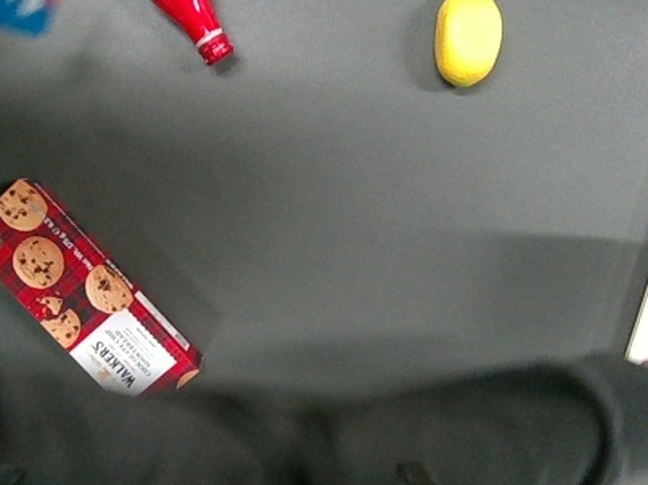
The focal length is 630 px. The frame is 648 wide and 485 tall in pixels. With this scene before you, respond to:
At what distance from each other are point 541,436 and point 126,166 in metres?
0.373

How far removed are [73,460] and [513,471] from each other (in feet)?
0.593

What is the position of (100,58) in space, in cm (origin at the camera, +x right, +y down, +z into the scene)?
(-18.3, -15.1, 49.8)

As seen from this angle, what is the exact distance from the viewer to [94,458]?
0.708ft

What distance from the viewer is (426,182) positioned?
55.9cm

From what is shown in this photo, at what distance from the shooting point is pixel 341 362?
0.564 metres

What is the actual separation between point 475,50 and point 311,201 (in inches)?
6.91

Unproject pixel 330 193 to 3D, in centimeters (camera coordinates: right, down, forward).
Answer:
(0.4, -4.2, 54.7)

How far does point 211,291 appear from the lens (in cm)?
54.1

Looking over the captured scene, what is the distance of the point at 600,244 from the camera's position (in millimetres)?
589

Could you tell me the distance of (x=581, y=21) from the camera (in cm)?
55.0

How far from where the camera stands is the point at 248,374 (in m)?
0.547

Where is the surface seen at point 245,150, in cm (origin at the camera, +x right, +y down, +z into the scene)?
(-6.8, -7.8, 53.0)

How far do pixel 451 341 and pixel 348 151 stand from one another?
19.8 cm

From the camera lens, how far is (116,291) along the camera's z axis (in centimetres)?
46.3

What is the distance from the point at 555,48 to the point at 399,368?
306 mm

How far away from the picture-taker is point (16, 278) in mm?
450

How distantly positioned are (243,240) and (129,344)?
13.6 centimetres
